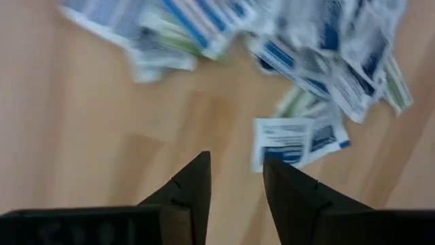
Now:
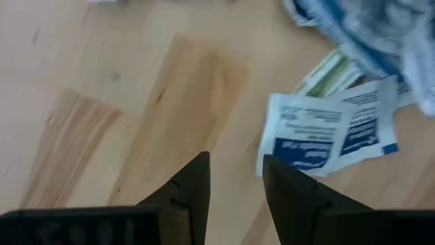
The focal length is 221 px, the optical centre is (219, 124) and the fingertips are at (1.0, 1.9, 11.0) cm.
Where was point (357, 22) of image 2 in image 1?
[303, 68]
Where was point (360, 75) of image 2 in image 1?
[313, 99]
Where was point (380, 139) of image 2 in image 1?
[336, 138]
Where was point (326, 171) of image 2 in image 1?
[302, 164]
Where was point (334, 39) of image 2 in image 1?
[292, 80]
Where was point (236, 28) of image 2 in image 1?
[228, 81]
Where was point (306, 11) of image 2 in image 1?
[270, 67]
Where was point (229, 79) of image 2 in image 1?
[227, 113]
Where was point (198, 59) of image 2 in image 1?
[206, 102]
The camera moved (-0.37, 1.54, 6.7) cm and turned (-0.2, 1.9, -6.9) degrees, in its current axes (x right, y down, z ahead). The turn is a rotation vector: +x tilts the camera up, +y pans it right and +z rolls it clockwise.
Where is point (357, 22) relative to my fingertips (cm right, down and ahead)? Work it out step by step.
Same point in image 1: (303, 68)
Lens distortion: small
Without the rotation = (303, 68) rotated by (0.2, -1.9, 6.9) degrees = (301, 78)
Parallax in x = 301 - 357 = -56 px
Pixels from centre = 301 - 219 = 82 px
Depth = (focal length · move right - pixels from centre · move ahead) / parallax = (221 · (-0.37) - 82 · 6.7) / (-56) = (-81.77 - 549.4) / (-56) = -631.17 / (-56) = 11.3 cm
Right of the camera ≈ 7.2 cm
Down from the camera ≈ -5.3 cm
Offset = (right, down, depth) - fingertips = (7.2, -5.3, 11.3) - (1.0, 1.9, 11.0) = (6.2, -7.2, 0.3) cm
If I closed now, would that point be between the fingertips? no
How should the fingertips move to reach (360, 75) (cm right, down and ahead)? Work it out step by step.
Same point in image 1: (313, 99)
Lens distortion: small
Without the rotation = (313, 99) rotated by (0.2, -1.9, 6.9) degrees = (307, 109)
Parallax in x = 307 - 360 = -53 px
Pixels from centre = 307 - 219 = 88 px
Depth = (focal length · move right - pixels from centre · move ahead) / parallax = (221 · (-0.37) - 88 · 6.7) / (-53) = (-81.77 - 589.6) / (-53) = -671.37 / (-53) = 12.7 cm
Right of the camera = (x - centre x) · depth / focal length = (360 - 219) · 12.7 / 221 = 8.1 cm
Down from the camera = (y - centre y) · depth / focal length = (75 - 124) · 12.7 / 221 = -2.8 cm
Offset = (right, down, depth) - fingertips = (8.1, -2.8, 12.7) - (1.0, 1.9, 11.0) = (7.1, -4.7, 1.7) cm
If I closed now, would that point be between the fingertips? no
